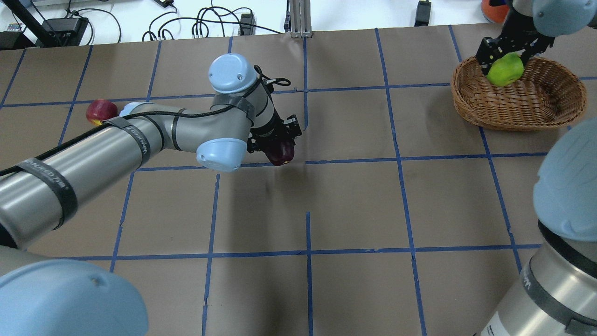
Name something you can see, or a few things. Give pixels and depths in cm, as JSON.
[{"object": "aluminium frame post", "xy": [300, 13], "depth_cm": 98.1}, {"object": "black power adapter", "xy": [245, 30], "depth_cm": 116.9}]
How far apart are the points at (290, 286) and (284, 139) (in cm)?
34.5
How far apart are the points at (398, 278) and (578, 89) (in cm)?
69.4
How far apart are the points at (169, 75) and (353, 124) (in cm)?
60.3
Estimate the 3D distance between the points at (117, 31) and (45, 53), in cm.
25.1
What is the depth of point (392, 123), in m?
0.919
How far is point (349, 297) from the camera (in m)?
0.741
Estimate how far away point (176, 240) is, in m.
0.815
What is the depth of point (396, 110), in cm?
93.8
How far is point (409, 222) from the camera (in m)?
0.803
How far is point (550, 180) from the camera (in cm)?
31.1
